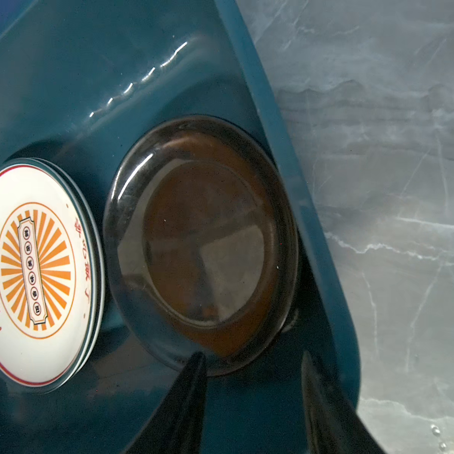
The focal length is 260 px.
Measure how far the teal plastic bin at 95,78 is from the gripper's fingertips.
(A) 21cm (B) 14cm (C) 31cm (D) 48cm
(A) 21cm
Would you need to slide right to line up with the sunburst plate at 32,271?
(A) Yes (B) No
(B) No
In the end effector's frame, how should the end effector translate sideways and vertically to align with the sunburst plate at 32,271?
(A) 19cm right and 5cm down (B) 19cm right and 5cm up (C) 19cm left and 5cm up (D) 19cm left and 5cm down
(D) 19cm left and 5cm down
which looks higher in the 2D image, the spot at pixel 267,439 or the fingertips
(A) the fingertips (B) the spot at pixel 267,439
(A) the fingertips
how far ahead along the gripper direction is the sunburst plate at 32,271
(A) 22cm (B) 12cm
(B) 12cm
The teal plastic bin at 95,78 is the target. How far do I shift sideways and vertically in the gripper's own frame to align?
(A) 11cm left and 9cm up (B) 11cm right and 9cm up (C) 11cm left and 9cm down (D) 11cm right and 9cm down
(A) 11cm left and 9cm up
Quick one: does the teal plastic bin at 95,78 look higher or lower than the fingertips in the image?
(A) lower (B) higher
(B) higher
